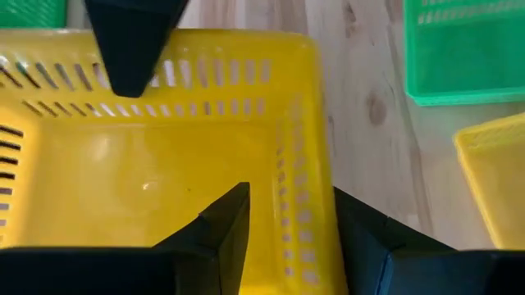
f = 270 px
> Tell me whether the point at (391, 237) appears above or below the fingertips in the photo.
below
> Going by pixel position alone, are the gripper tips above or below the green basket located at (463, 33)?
below
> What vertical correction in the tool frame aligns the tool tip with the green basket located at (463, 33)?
up by 7.6 cm
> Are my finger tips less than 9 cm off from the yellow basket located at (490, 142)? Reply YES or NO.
NO
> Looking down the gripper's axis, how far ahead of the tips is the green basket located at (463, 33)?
19.5 cm
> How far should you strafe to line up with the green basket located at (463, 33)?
right by 19.1 cm
